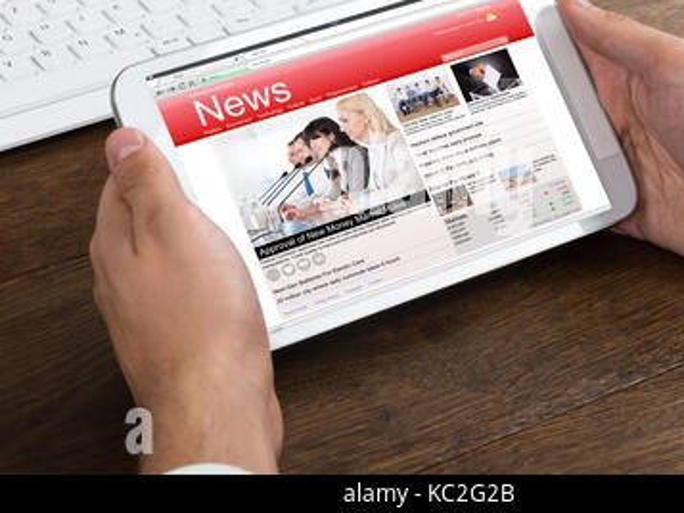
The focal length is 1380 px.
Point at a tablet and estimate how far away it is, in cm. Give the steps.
Pixel: (387, 144)
Edge pixels: (119, 121), (606, 121)
Size in the image = 606 - 119 = 487 px
True size ≈ 21.5 cm
Depth = focal length * true size / size in the image = 1380 * 21.5 / 487 = 60.9 cm
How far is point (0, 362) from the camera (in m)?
0.593
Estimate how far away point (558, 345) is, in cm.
58.7
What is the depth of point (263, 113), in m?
0.602
